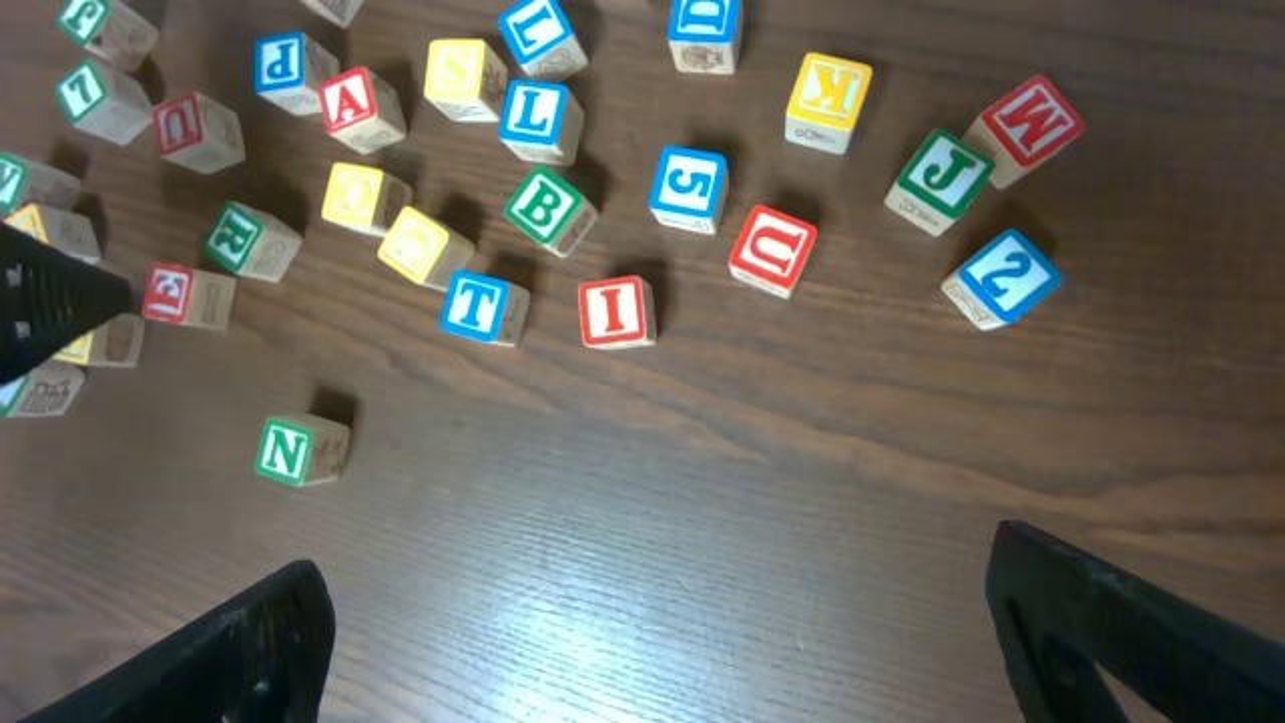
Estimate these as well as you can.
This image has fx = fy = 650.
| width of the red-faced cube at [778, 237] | 1.2 in |
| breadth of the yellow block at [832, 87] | 1.2 in |
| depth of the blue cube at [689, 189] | 11.5 in |
